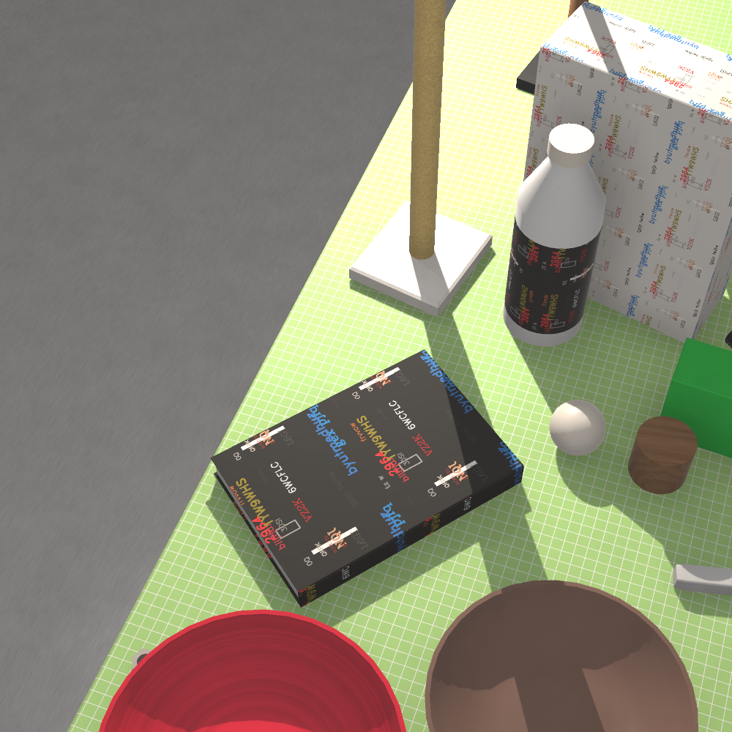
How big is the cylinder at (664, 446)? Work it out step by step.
Physical span ≈ 5.4 cm
Edge pixels: (650, 491), (674, 418)
Apparent span = sqrt((674 - 650)^2 + (491 - 418)^2) = 77 px
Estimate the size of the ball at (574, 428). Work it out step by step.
Physical span ≈ 3.9 cm
Edge pixels: (552, 440), (603, 415)
Apparent span = sqrt((603 - 552)^2 + (440 - 415)^2) = 57 px
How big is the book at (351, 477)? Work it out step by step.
Physical span ≈ 18.2 cm
Edge pixels: (253, 534), (474, 407)
Apparent span = sqrt((474 - 253)^2 + (534 - 407)^2) = 255 px
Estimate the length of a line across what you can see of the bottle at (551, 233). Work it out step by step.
Physical span ≈ 6.1 cm
Edge pixels: (514, 226), (598, 243)
Apparent span = sqrt((598 - 514)^2 + (243 - 226)^2) = 86 px
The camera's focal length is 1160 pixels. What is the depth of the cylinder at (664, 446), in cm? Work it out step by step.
Distance = focal length * physical span / apparent span = 1160 * 5.4 / 77 = 81.4 cm
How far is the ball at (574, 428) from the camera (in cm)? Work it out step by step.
Distance = focal length * physical span / apparent span = 1160 * 3.9 / 57 = 79.4 cm
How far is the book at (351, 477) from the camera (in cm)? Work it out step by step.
Distance = focal length * physical span / apparent span = 1160 * 18.2 / 255 = 82.8 cm
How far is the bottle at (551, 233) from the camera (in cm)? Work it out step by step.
Distance = focal length * physical span / apparent span = 1160 * 6.1 / 86 = 82.3 cm
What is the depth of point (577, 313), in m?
0.880
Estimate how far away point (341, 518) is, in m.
0.781
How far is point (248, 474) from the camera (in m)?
0.804
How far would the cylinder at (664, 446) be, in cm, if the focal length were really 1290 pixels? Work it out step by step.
Distance = focal length * physical span / apparent span = 1290 * 5.4 / 77 = 90.5 cm
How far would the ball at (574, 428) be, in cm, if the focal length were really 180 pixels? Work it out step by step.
Distance = focal length * physical span / apparent span = 180 * 3.9 / 57 = 12.3 cm
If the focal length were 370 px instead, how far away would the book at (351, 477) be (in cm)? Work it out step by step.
Distance = focal length * physical span / apparent span = 370 * 18.2 / 255 = 26.4 cm
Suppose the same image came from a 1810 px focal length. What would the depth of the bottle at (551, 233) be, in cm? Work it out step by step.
Distance = focal length * physical span / apparent span = 1810 * 6.1 / 86 = 128.4 cm
